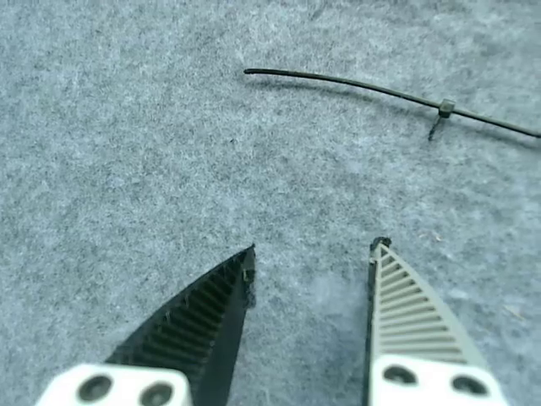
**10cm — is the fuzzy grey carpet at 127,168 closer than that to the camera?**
No.

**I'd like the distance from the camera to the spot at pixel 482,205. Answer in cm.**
12cm.

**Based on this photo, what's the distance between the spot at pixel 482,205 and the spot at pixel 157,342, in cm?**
10cm.

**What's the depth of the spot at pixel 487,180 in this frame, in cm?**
12cm.

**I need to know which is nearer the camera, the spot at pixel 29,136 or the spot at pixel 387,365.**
The spot at pixel 387,365.

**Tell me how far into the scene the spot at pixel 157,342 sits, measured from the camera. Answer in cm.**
9cm.

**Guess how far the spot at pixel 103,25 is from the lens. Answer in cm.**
19cm.

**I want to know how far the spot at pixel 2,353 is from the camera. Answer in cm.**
18cm.

